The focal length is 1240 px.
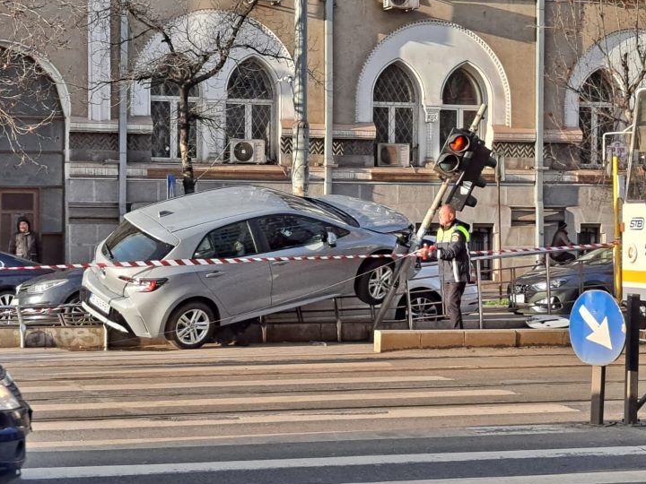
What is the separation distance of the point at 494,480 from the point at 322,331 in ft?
31.2

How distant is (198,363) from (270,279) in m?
2.37

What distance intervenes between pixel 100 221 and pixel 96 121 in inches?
84.8

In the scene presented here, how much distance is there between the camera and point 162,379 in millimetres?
12716

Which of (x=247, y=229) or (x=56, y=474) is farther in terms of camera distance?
(x=247, y=229)

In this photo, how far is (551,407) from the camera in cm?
1104

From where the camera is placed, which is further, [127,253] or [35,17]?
[35,17]

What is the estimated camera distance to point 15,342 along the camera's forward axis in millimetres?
16687

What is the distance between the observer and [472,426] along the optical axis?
32.7 ft

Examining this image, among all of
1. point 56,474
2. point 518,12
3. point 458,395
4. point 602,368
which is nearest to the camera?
point 56,474

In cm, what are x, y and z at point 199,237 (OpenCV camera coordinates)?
(-158, -5, 1593)

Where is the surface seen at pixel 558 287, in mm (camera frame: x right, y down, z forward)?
(3497, 673, 18389)

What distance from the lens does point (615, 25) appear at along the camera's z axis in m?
30.0

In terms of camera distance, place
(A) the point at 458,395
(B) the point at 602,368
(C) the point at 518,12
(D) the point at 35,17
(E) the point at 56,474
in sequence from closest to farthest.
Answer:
1. (E) the point at 56,474
2. (B) the point at 602,368
3. (A) the point at 458,395
4. (D) the point at 35,17
5. (C) the point at 518,12

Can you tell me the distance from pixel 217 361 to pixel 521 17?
17.9 meters

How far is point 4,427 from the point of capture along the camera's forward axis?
6.78 m

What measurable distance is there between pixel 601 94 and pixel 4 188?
14.3m

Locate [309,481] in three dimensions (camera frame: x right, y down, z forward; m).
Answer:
(-0.08, 1.47, 7.61)

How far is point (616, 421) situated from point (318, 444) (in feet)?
8.59

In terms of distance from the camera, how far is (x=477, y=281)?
16.9 meters

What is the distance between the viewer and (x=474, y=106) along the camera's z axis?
29.8 meters

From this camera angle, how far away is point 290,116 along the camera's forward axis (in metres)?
28.0

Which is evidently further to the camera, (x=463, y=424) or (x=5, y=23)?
(x=5, y=23)
